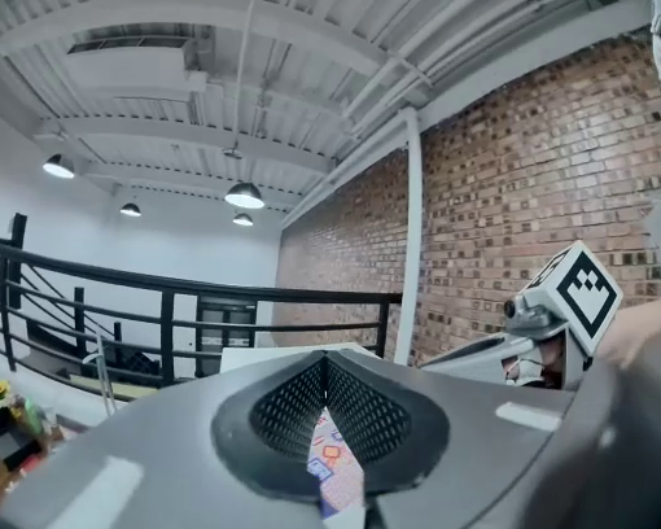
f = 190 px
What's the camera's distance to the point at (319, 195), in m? It's 3.43 meters away.
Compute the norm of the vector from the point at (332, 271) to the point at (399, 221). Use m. 1.30 meters or so.
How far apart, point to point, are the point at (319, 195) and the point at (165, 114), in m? They're about 2.77 meters apart.
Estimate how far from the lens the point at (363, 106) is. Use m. The camera is 1.73 meters from the point at (363, 106).
